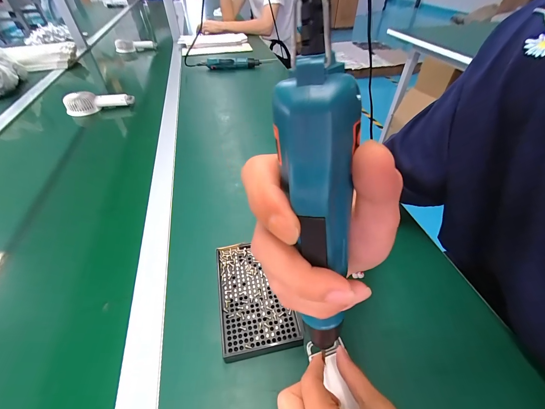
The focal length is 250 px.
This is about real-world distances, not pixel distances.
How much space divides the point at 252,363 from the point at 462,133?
333 mm

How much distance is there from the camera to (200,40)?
3.288 feet

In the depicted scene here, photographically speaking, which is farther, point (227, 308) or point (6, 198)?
point (6, 198)

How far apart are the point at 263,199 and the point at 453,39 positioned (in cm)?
62.9

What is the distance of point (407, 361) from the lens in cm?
27.7

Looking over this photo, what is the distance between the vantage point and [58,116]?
94.6 cm

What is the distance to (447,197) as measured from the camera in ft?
1.05

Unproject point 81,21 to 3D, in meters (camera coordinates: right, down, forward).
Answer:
(-1.521, -1.455, 1.953)

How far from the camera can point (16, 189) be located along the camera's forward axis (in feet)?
3.36

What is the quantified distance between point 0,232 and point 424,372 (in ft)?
5.61

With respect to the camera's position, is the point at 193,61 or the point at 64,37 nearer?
the point at 193,61

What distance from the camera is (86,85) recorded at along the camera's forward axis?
102.3cm

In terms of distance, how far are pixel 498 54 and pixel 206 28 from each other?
1197mm

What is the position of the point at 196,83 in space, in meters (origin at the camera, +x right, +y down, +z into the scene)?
(-0.253, -0.401, 0.813)

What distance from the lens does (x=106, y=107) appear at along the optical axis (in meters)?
0.68

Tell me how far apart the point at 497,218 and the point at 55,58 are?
1.31m

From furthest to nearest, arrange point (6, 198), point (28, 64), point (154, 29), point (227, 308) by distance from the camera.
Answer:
1. point (154, 29)
2. point (6, 198)
3. point (28, 64)
4. point (227, 308)

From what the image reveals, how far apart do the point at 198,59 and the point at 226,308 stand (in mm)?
881

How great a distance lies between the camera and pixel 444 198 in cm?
32.6

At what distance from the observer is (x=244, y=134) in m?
0.59

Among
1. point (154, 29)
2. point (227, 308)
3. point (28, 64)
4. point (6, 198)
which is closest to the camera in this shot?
point (227, 308)

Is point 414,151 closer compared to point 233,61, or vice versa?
point 414,151

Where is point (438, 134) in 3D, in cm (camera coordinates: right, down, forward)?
(19.3, -8.1, 28.5)
